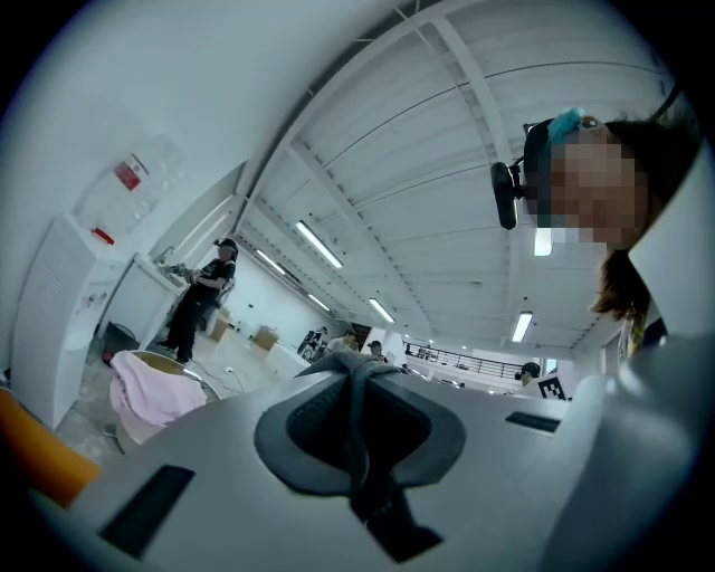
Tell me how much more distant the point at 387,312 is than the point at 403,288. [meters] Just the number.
0.83
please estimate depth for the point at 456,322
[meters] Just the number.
3.60
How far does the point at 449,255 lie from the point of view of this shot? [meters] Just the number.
2.24
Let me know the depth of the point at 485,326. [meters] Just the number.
3.15
